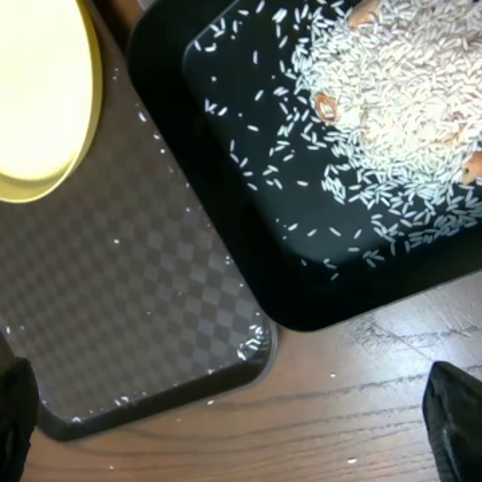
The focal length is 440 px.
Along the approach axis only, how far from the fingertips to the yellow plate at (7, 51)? Roughly 27.3 centimetres
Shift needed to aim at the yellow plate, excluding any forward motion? Left by 16.2 centimetres, then up by 6.5 centimetres
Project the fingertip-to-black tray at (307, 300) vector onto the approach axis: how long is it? Roughly 14.3 centimetres
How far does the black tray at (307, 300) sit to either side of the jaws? Right by 4.7 centimetres
